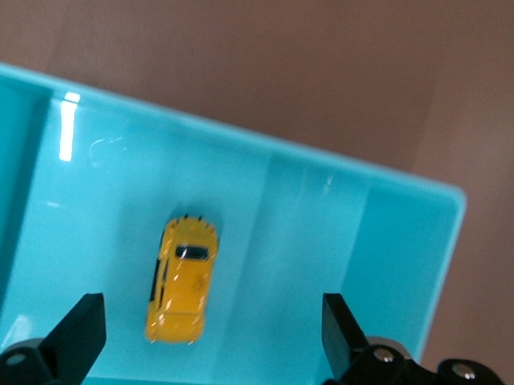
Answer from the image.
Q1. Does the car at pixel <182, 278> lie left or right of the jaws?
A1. Left

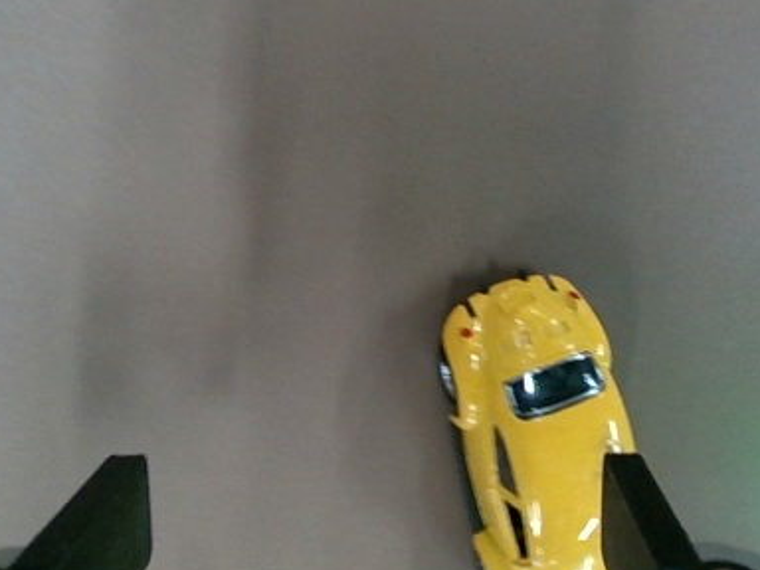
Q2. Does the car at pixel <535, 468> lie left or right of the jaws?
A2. Right

